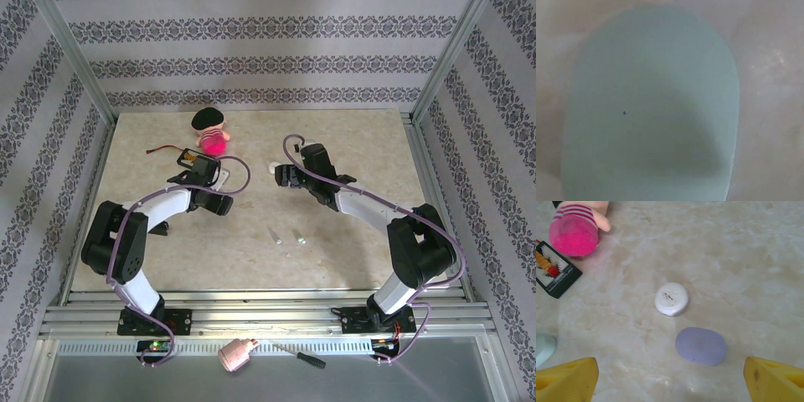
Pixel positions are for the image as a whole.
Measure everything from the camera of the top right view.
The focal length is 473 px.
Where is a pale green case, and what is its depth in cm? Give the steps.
Location: (650, 132)
Endpoints: (565, 121), (735, 143)
Apparent size = √((735 - 565)² + (143 - 121)²) = 171 px
True size ≈ 4.0 cm
Distance = focal length · true size / apparent size = 473 · 4.0 / 171 = 11.1 cm
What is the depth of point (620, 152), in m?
0.108
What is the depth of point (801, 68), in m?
0.129
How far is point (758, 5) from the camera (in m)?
0.131
